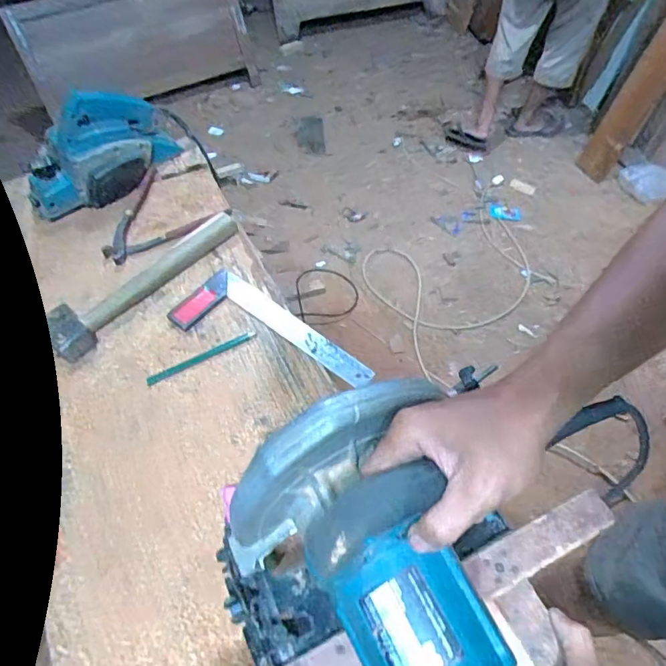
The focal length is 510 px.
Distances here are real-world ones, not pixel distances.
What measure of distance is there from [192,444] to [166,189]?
1.771 ft

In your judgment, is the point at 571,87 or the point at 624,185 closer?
the point at 624,185

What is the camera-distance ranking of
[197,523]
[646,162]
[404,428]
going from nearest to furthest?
[404,428], [197,523], [646,162]

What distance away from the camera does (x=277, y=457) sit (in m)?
0.360

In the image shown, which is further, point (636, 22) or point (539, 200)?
point (636, 22)

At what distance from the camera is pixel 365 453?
38.9 cm

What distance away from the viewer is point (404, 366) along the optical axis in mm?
1603

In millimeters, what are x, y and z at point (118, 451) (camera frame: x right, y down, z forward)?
(-280, 154, 660)

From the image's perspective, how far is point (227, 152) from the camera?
2.606m

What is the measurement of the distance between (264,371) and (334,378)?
101 mm

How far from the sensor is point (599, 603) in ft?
2.202

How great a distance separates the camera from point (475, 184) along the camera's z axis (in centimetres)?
212.8

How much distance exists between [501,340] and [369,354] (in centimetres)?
41.5

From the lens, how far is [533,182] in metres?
2.091

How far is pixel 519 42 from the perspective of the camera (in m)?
2.166

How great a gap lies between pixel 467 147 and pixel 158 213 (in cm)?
181.2

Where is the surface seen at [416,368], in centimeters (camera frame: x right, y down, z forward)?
(26.3, 11.2, 159.4)

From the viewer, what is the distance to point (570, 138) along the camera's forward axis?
2387 mm

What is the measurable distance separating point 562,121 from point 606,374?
246.2 cm

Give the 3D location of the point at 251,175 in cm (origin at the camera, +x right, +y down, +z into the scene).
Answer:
(-36.7, -71.2, 229.5)

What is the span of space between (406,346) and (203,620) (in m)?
1.162

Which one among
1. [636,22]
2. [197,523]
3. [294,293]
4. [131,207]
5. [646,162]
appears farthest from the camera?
[636,22]
